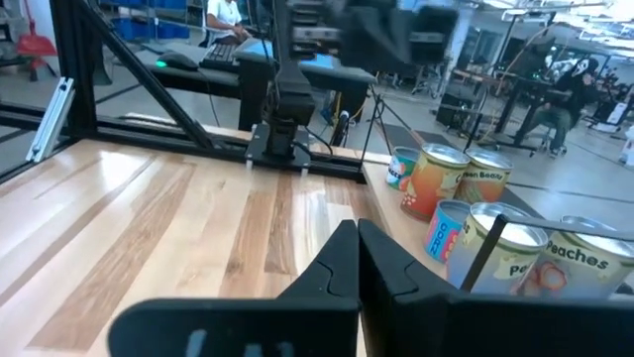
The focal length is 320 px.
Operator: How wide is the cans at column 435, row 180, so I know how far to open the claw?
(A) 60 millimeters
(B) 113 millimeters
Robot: (A)
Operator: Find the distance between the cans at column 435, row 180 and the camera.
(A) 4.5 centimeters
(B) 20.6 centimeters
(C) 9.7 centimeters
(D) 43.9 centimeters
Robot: (D)
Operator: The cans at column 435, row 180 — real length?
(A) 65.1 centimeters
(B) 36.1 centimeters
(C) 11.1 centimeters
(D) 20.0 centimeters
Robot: (C)
